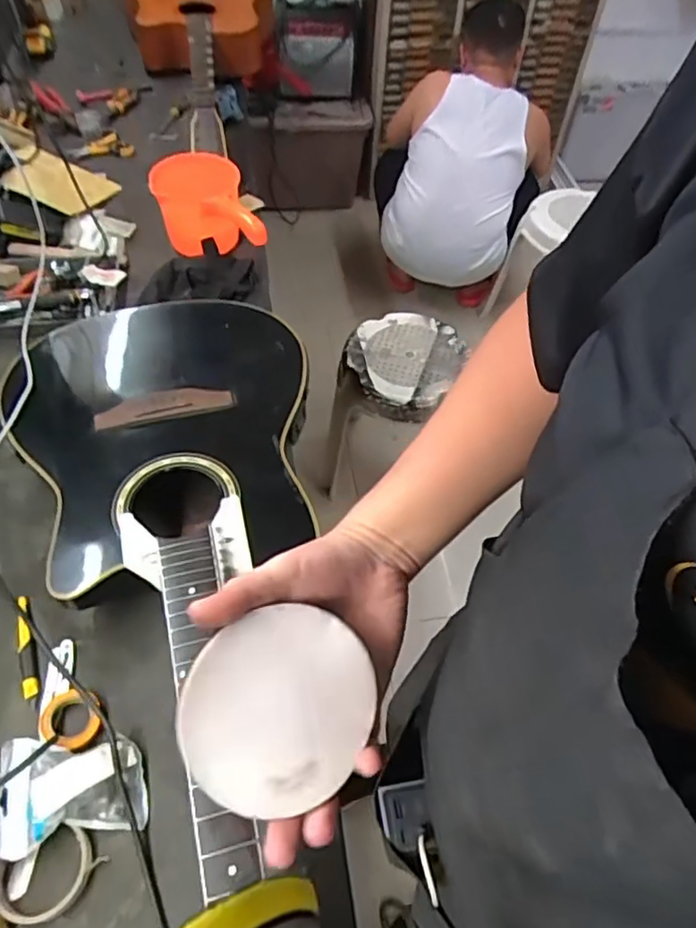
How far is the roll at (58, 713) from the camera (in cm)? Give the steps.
Opposite edges: (84, 700), (42, 741)
Physical size: about 6.0 cm
Apparent size = sqrt((84 - 42)^2 + (741 - 700)^2) = 59 px
Focal length: about 620 px
Depth = focal length * physical size / apparent size = 620 * 6.0 / 59 = 63.1 cm
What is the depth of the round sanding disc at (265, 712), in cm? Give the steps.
Opposite edges: (276, 604), (276, 820)
Physical size: about 13.1 cm
Apparent size = 820 - 604 = 216 px
Depth = focal length * physical size / apparent size = 620 * 13.1 / 216 = 37.6 cm
